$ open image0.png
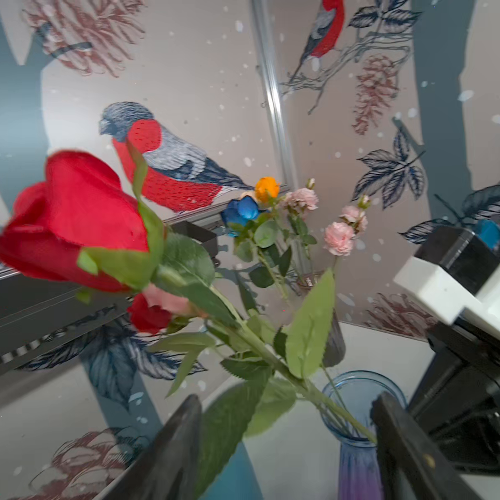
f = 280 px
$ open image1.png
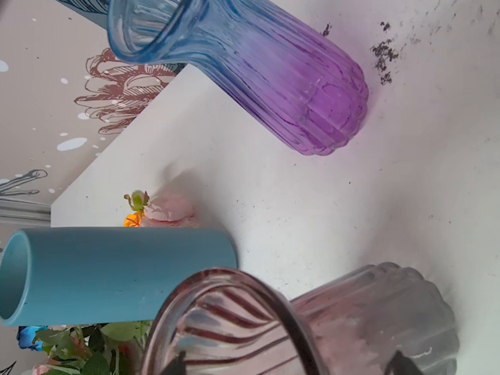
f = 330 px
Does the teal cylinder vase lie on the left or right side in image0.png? right
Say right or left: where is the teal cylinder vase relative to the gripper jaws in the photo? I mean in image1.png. left
